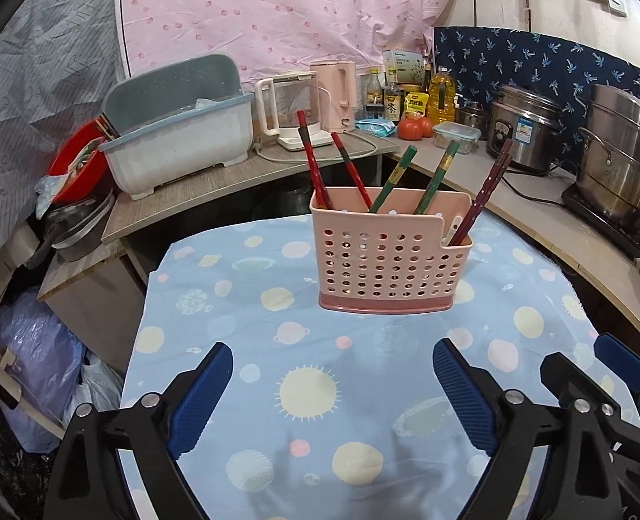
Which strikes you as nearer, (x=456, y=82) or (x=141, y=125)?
(x=141, y=125)

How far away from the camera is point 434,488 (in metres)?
0.17

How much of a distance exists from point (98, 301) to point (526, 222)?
1.07 meters

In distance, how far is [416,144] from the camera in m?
0.79

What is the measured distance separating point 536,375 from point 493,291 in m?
0.15

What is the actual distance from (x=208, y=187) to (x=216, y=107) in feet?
0.63

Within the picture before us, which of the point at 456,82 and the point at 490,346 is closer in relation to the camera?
the point at 490,346

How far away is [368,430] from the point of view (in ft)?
0.75

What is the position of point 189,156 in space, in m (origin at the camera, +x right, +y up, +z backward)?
(-0.319, 0.252, -0.570)

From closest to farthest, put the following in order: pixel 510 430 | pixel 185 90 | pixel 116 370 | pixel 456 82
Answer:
pixel 510 430 < pixel 185 90 < pixel 116 370 < pixel 456 82

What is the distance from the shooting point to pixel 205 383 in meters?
0.08

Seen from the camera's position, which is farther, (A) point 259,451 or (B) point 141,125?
(B) point 141,125

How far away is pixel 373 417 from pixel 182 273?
37.5 centimetres

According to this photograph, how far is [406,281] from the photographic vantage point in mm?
310

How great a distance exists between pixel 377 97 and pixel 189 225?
877 mm

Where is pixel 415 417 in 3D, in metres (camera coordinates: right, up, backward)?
(0.096, -0.161, -0.232)

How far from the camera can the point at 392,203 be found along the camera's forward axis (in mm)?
315

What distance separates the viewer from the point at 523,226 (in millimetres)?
434

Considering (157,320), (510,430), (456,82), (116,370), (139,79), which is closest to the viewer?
(510,430)

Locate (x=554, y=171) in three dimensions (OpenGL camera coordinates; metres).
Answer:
(0.860, 0.336, -0.681)

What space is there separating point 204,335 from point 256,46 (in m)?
0.87

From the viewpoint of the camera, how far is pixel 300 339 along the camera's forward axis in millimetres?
321

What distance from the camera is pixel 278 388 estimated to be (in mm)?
272
